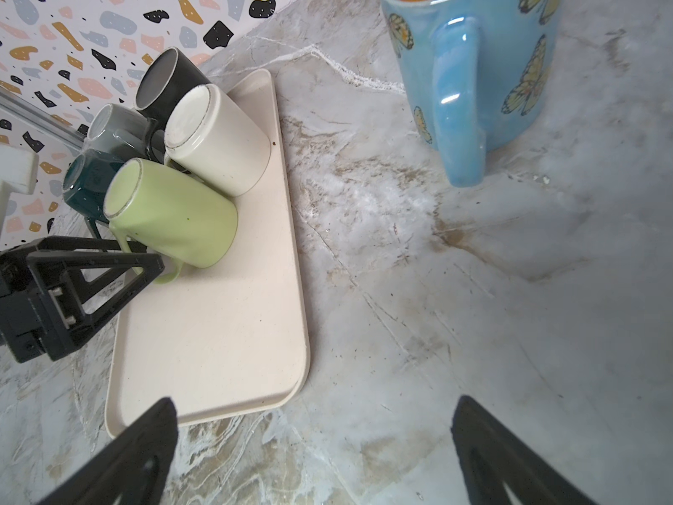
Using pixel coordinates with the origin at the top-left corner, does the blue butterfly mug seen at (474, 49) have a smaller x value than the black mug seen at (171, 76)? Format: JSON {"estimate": "no"}
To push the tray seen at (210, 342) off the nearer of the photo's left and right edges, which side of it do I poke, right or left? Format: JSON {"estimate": "right"}
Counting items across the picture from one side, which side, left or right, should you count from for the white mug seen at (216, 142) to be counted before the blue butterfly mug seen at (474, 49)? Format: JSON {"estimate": "left"}
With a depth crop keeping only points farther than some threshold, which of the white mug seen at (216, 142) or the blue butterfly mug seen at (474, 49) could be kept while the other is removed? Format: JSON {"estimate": "the white mug"}
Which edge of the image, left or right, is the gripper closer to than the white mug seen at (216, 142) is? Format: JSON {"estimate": "right"}
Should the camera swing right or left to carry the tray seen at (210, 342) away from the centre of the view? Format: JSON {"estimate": "right"}
